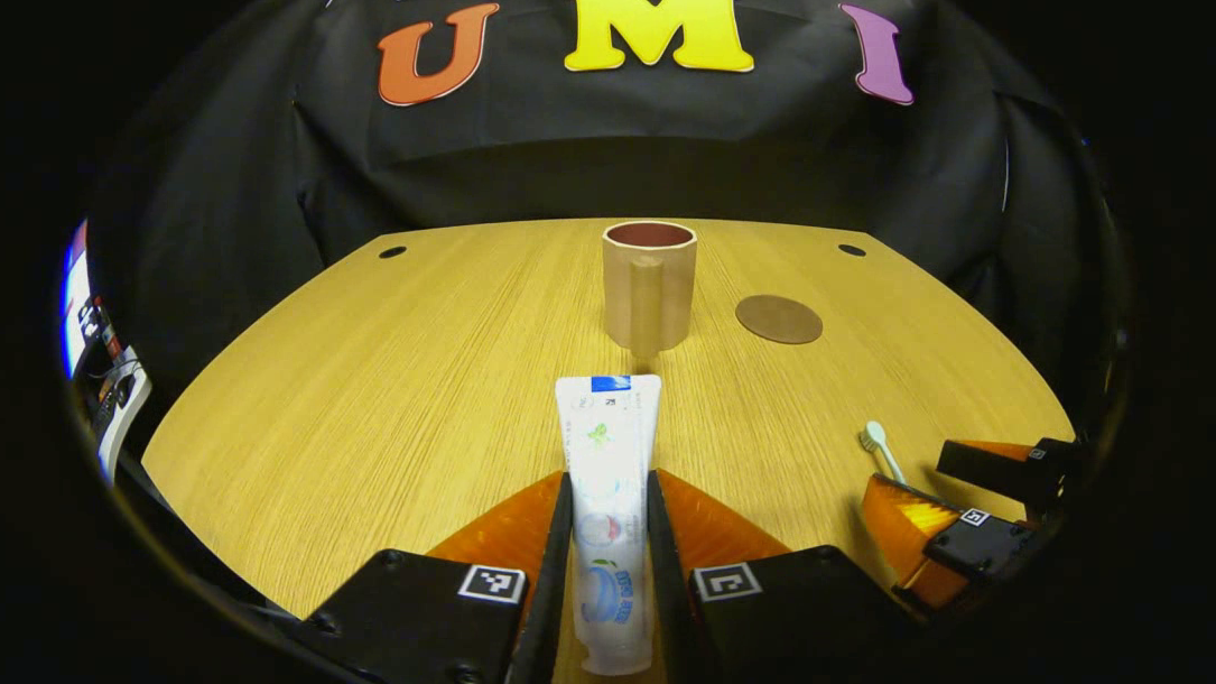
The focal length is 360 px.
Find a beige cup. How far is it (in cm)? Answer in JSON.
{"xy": [647, 248], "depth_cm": 24.1}
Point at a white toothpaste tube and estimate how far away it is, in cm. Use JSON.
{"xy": [608, 405], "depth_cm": 13.5}
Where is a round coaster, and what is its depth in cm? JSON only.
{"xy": [772, 315], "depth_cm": 33.2}
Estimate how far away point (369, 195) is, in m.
0.58
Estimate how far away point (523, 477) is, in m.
0.20
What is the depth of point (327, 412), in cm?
22.5
